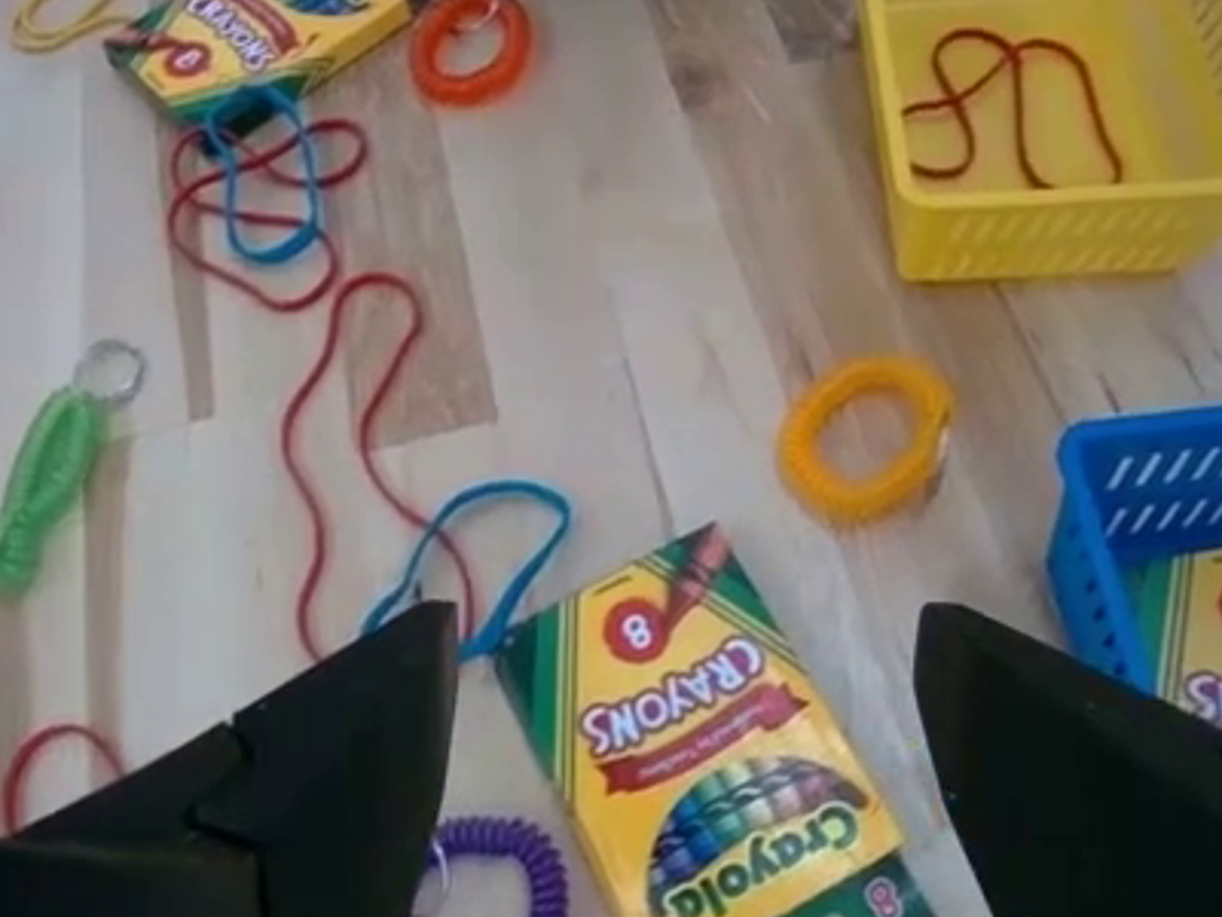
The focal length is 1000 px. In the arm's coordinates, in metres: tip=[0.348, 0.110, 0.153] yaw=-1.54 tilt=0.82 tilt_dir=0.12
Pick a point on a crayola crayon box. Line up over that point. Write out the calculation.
Crayola crayon box: at (731, 817)
Spot straight below the gripper: (693, 819)
Offset right in the picture: about 0.009 m
Offset up in the picture: about 0.001 m
Picture right, in the arm's axes = (cos(yaw), sin(yaw)) = (cos(-1.54), sin(-1.54)) = (0.031, -1.000)
Picture up, in the arm's axes = (-sin(yaw), cos(yaw)) = (1.000, 0.031)
Move = offset right * picture right + offset up * picture up = 0.009 * (0.031, -1.000) + 0.001 * (1.000, 0.031) = (0.001, -0.009) m
Target = tip + move = (0.348, 0.110) + (0.001, -0.009) = (0.349, 0.101) m
Distance to move = sqrt(0.001^2 + (-0.009)^2) = 0.009 m
Lined up already (within 0.02 m)? 0.009 < 0.02, so yes
